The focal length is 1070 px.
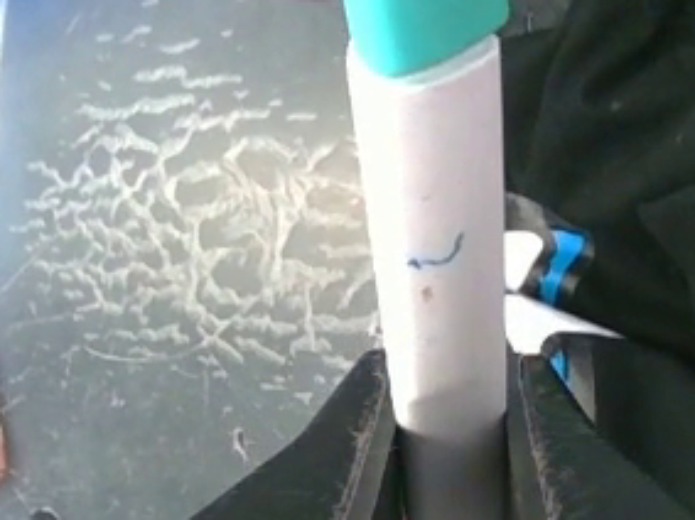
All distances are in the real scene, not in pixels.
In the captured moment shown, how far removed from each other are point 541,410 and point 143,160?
490 mm

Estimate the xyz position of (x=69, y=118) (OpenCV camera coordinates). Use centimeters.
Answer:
(-15.9, -8.2, 63.8)

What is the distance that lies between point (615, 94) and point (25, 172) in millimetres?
446

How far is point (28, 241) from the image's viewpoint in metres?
0.646

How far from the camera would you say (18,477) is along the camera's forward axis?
0.614 m

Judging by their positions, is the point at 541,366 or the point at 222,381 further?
the point at 222,381

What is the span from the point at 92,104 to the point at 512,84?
349 millimetres

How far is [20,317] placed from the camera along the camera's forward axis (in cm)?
63.7

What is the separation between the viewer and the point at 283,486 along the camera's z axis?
3.73 inches

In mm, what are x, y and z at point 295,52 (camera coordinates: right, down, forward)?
(-23, -99, 511)

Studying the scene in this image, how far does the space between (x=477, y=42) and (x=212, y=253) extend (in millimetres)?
455

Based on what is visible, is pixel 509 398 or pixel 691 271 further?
pixel 691 271

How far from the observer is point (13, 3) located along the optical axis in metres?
0.705

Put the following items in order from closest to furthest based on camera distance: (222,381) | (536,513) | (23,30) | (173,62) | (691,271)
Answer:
(536,513)
(691,271)
(222,381)
(173,62)
(23,30)

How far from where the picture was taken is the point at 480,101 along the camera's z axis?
8.4cm

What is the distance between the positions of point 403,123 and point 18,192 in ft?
2.014

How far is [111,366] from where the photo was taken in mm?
570

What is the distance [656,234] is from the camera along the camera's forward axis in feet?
0.992

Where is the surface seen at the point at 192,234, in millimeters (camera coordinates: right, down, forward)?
(-75, -13, 542)

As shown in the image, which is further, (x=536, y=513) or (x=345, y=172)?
(x=345, y=172)

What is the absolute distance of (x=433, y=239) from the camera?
0.093 m

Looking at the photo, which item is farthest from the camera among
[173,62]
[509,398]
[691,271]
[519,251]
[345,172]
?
[173,62]

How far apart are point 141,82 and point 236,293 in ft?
0.499
